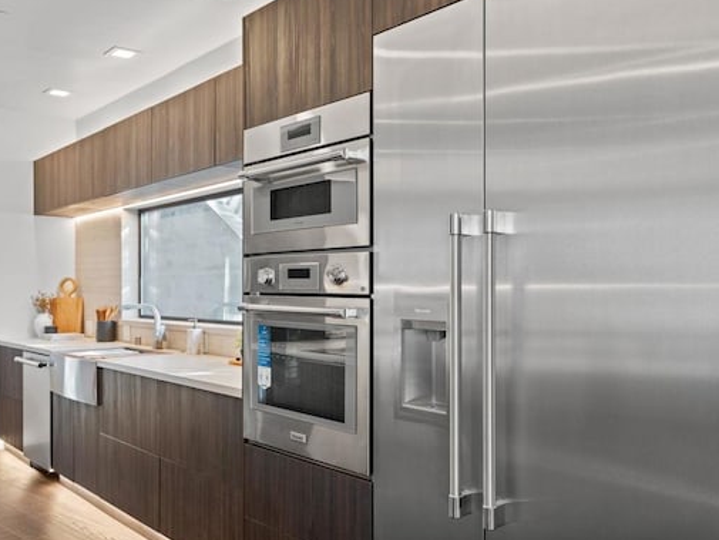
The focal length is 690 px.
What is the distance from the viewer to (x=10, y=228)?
5.44 meters

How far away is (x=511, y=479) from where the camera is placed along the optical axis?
1612 mm

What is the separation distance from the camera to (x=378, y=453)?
78.7 inches

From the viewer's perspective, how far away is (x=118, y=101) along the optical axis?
203 inches

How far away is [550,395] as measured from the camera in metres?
1.54

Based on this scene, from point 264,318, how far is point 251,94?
0.85 m

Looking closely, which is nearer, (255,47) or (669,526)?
(669,526)

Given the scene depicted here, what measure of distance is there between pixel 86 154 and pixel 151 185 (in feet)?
3.20

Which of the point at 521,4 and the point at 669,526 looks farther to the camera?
the point at 521,4

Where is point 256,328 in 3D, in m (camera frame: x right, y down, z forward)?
(-0.38, 0.22, 2.55)

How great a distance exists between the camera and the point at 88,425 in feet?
12.8

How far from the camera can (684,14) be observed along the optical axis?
134cm

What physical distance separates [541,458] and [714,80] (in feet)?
2.83

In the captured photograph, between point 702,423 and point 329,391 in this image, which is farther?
point 329,391

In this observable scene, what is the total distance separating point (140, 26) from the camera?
3662 mm

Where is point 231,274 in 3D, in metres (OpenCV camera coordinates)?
(-0.79, 0.03, 4.26)

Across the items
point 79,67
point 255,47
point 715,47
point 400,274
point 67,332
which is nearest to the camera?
point 715,47

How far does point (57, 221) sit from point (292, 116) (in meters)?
3.96

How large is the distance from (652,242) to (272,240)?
1439 mm

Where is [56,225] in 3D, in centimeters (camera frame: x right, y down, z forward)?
(-247, -36, 567)

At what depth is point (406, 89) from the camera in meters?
1.95

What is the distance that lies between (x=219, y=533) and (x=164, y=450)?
0.54 meters

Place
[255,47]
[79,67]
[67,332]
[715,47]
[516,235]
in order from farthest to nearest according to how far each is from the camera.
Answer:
[67,332] → [79,67] → [255,47] → [516,235] → [715,47]
